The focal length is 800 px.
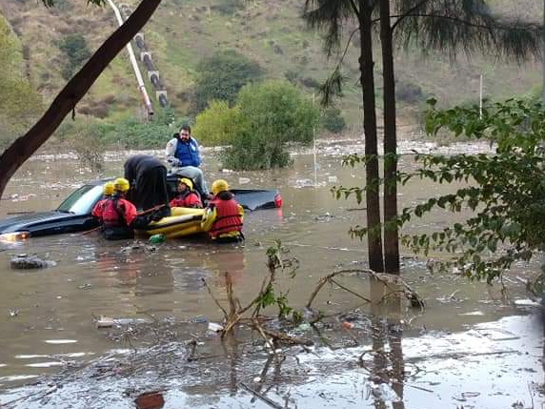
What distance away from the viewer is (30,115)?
37.7 meters

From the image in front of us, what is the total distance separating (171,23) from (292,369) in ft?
224

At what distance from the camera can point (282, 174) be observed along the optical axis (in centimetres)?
2836

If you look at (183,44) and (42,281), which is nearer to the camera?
(42,281)

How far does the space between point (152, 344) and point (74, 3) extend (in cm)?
6841

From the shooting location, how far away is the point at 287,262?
25.1 feet

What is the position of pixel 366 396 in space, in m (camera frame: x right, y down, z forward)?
(0.62, 1.28, 5.43)

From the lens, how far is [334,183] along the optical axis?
2438 cm

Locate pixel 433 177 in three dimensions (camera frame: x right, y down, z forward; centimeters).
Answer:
(118, -20, 604)

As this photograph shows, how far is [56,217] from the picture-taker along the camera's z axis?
47.7 ft

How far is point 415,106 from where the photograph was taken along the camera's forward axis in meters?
59.1

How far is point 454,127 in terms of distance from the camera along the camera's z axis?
17.3 ft

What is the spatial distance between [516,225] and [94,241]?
30.0 feet

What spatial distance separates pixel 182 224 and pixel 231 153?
17.4 metres

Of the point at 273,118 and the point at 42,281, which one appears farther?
the point at 273,118

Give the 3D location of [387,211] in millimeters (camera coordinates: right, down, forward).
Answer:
(1225, 72, 8741)

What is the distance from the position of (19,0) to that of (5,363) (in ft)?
220

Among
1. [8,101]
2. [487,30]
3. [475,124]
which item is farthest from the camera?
[8,101]

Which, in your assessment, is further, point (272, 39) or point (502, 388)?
point (272, 39)

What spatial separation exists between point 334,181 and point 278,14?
5006cm

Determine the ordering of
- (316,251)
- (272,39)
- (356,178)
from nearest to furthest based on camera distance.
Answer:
(316,251), (356,178), (272,39)

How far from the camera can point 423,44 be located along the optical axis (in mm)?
9366

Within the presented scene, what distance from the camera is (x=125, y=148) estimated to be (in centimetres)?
4363
